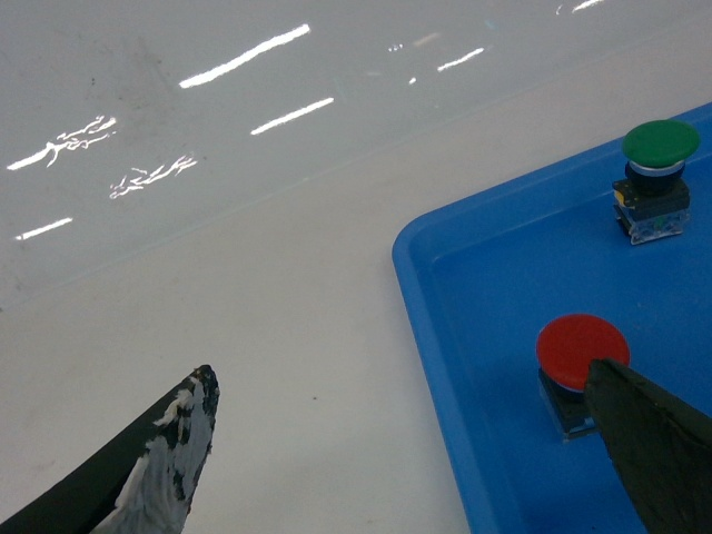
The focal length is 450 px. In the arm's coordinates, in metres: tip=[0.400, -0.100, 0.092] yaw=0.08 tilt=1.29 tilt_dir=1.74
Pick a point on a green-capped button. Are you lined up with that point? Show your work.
Green-capped button: at (659, 144)
Where the gripper would land if it went straight down: below the image
Gap right in the image ≈ 0.136 m
Gap up in the image ≈ 0.176 m
Image right, in the arm's axes = (cos(yaw), sin(yaw)) = (cos(0.08), sin(0.08)) = (0.997, 0.080)
Image up, in the arm's axes = (-sin(yaw), cos(yaw)) = (-0.080, 0.997)
Move = gap right * image right + gap up * image up = 0.136 * (0.997, 0.080) + 0.176 * (-0.080, 0.997) = (0.122, 0.186) m
Goal = tip + move = (0.400, -0.100) + (0.122, 0.186) = (0.522, 0.086) m
Length of the move = sqrt(0.122^2 + 0.186^2) = 0.222 m
Lined up (within 0.02 m)? 0.222 >= 0.02, so no
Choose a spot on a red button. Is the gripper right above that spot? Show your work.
Red button: at (574, 339)
Where the gripper would land if it went straight down: below the image
Gap right in the image ≈ 0.054 m
Gap up in the image ≈ 0.063 m
Image right, in the arm's axes = (cos(yaw), sin(yaw)) = (cos(0.08), sin(0.08)) = (0.997, 0.080)
Image up, in the arm's axes = (-sin(yaw), cos(yaw)) = (-0.080, 0.997)
Move = gap right * image right + gap up * image up = 0.054 * (0.997, 0.080) + 0.063 * (-0.080, 0.997) = (0.049, 0.067) m
Goal = tip + move = (0.400, -0.100) + (0.049, 0.067) = (0.449, -0.033) m
Length of the move = sqrt(0.049^2 + 0.067^2) = 0.083 m
Lined up (within 0.02 m)? 0.083 >= 0.02, so no
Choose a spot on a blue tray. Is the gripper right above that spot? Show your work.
Blue tray: at (530, 250)
Where the gripper would land if it went straight down: below the image
Gap right in the image ≈ 0.060 m
Gap up in the image ≈ 0.188 m
Image right, in the arm's axes = (cos(yaw), sin(yaw)) = (cos(0.08), sin(0.08)) = (0.997, 0.080)
Image up, in the arm's axes = (-sin(yaw), cos(yaw)) = (-0.080, 0.997)
Move = gap right * image right + gap up * image up = 0.060 * (0.997, 0.080) + 0.188 * (-0.080, 0.997) = (0.045, 0.192) m
Goal = tip + move = (0.400, -0.100) + (0.045, 0.192) = (0.445, 0.092) m
Length of the move = sqrt(0.045^2 + 0.192^2) = 0.197 m
Lined up (within 0.02 m)? 0.197 >= 0.02, so no
